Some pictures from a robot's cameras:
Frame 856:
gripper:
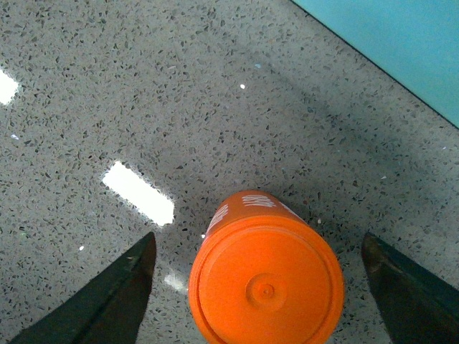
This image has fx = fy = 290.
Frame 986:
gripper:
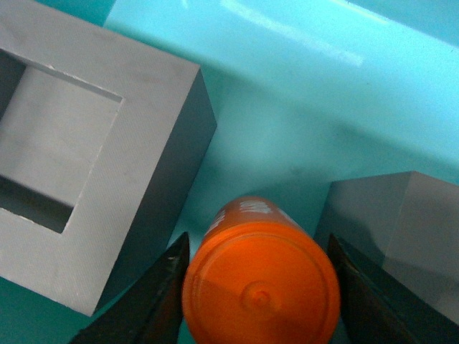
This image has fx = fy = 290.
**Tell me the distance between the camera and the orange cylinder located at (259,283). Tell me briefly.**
The depth is 7.7 centimeters.

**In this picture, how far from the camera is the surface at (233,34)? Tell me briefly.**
Its depth is about 17.6 centimeters.

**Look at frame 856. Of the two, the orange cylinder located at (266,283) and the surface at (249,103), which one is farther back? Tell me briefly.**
Looks like the surface at (249,103).

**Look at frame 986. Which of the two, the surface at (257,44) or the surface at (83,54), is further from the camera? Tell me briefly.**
The surface at (257,44) lies farther out.

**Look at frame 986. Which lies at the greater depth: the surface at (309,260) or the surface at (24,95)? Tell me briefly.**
The surface at (24,95) is the farther one.

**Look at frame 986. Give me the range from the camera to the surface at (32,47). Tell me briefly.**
Roughly 9.7 centimeters.

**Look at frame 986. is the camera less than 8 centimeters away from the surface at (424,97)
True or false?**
false

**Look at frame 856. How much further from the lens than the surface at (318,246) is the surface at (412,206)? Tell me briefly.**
Around 7.7 centimeters deeper.

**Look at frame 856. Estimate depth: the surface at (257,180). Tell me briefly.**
I'd estimate 15.9 centimeters.

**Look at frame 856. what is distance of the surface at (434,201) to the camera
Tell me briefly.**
Its depth is about 15.8 centimeters.

